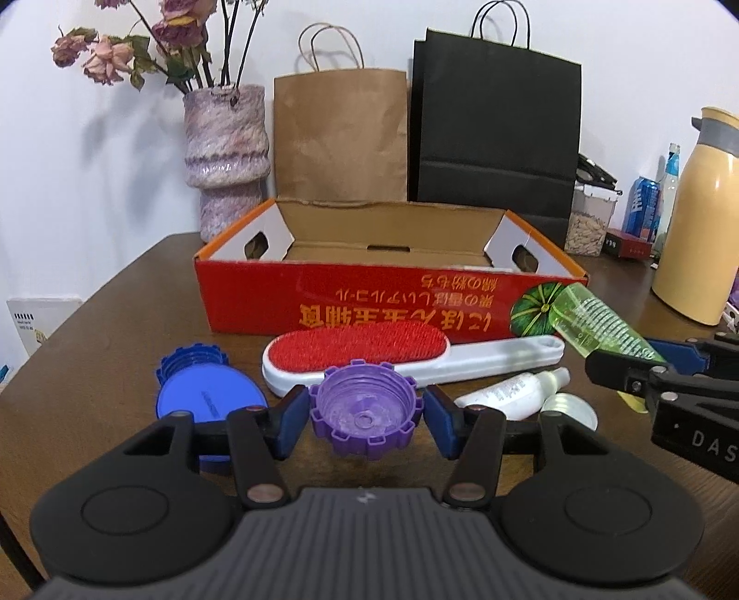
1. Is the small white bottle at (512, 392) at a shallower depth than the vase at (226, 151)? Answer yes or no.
yes
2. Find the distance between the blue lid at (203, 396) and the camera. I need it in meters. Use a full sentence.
From the viewpoint of this photo, the blue lid at (203, 396) is 0.175m away.
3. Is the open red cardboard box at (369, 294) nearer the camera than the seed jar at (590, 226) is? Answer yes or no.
yes
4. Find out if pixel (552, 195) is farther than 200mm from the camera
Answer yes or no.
yes
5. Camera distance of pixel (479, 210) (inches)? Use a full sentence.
Pixel (479, 210) sits 17.4in from the camera.
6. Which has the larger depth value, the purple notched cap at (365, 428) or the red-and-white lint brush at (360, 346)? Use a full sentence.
Comparing the red-and-white lint brush at (360, 346) and the purple notched cap at (365, 428), the more distant object is the red-and-white lint brush.
